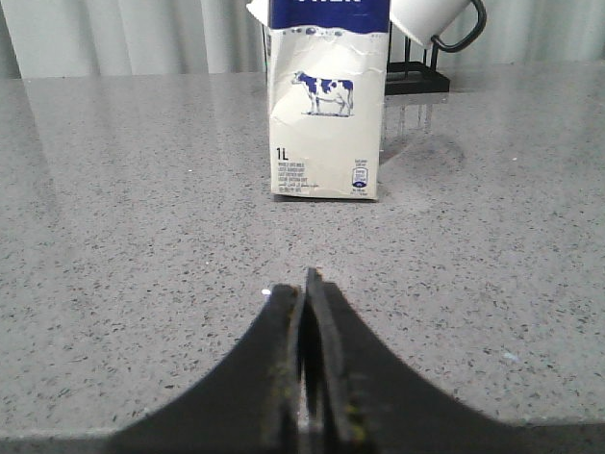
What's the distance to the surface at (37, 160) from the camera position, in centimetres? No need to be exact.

Maybe 42 centimetres.

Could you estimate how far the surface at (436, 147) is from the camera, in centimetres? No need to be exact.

Around 42 centimetres.

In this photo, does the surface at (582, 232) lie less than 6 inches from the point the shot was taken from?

nope

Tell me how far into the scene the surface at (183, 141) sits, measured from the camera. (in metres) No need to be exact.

It's about 0.45 metres away.

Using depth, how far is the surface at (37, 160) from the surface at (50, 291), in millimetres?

Around 224 millimetres, point to point.

